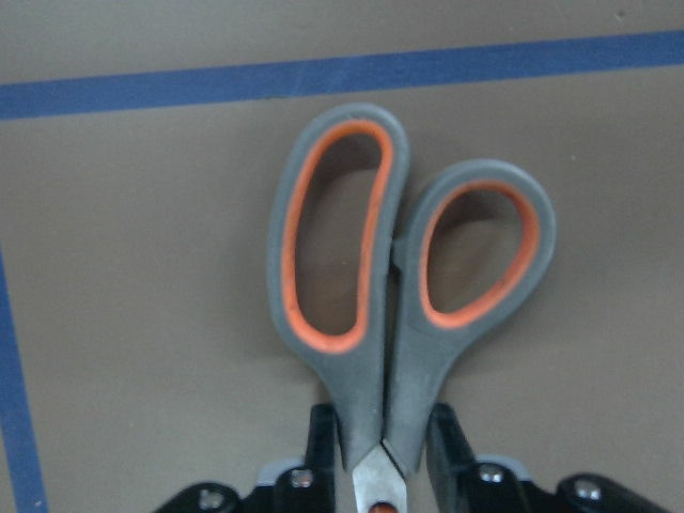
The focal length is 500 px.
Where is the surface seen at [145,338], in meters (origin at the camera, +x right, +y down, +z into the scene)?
(-0.059, 0.024, 0.149)

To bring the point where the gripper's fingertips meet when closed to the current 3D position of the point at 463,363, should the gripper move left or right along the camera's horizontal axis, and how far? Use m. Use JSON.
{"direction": "right", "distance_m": 0.024}

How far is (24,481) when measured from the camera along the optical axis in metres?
0.154

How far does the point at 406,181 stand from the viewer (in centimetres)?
14.3

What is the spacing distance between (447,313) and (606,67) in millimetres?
85

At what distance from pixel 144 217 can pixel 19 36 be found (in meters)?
0.060

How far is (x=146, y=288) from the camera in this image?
14.7cm

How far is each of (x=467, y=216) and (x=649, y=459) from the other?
0.101 m

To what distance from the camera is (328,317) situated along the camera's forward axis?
145 mm

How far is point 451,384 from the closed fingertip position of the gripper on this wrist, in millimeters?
30

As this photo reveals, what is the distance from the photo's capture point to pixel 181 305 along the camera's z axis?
0.148 metres

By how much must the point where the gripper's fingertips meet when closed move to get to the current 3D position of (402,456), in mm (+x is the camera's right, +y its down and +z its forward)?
(5, -1, -18)

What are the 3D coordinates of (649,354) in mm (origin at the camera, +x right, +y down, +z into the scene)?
(96, 30, 155)

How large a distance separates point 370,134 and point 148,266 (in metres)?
0.075

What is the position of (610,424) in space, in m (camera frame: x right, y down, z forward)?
(0.085, 0.053, 0.156)

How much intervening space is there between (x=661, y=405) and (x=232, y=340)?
0.136 metres

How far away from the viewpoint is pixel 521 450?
0.154m

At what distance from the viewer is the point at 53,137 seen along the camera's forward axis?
0.463ft

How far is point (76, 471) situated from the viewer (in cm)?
15.4

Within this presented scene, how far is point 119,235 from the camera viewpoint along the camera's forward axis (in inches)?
5.72

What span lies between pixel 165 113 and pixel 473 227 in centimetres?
9.4
